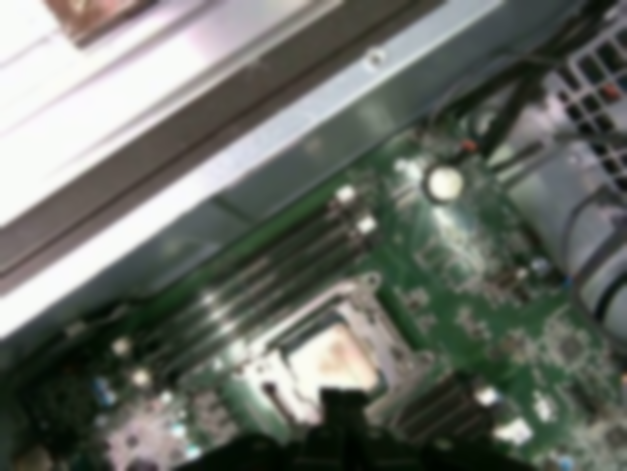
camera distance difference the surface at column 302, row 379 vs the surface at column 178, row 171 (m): 0.138
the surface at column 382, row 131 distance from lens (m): 0.202
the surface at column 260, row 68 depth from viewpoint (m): 0.079
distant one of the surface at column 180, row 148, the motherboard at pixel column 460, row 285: motherboard at pixel column 460, row 285
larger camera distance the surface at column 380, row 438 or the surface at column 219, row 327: surface at column 219, row 327
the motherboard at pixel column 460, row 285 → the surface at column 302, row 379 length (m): 0.108
